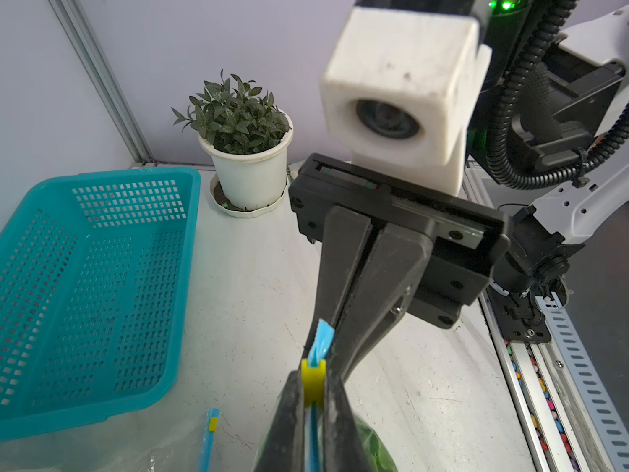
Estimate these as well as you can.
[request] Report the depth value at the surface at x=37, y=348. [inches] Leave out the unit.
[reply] 16.0
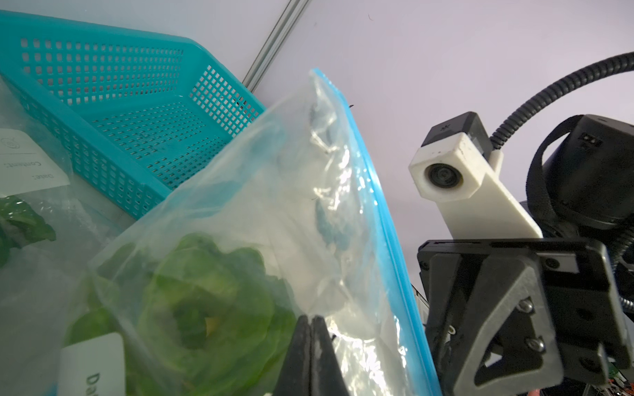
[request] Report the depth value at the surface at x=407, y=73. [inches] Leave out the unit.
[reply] 22.9
